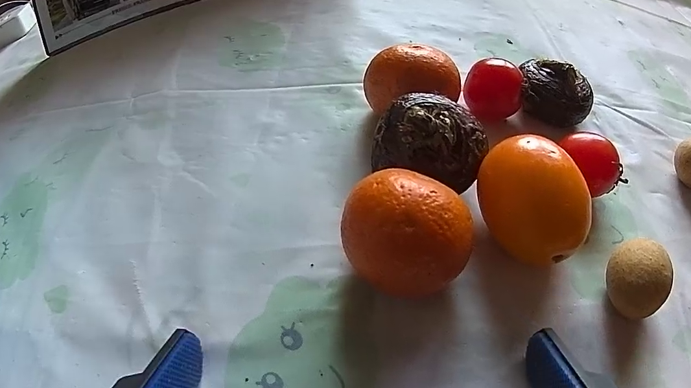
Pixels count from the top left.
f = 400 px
Operator: Flicking between left and right images of a stereo camera here, which would appear to jump more: the dark wrinkled fruit at (558,95) or the smooth orange fruit at (406,229)?
a. the dark wrinkled fruit b. the smooth orange fruit
Robot: b. the smooth orange fruit
Operator: If this photo were flipped upside down, would the smooth orange fruit at (406,229) appear above the dark wrinkled fruit at (558,95)?
a. yes b. no
Robot: a. yes
Operator: From the camera's view, which of right or left makes the statement 'the smooth orange fruit at (406,229) lies to the ___ of the dark wrinkled fruit at (558,95)' untrue?
a. right b. left
Robot: a. right
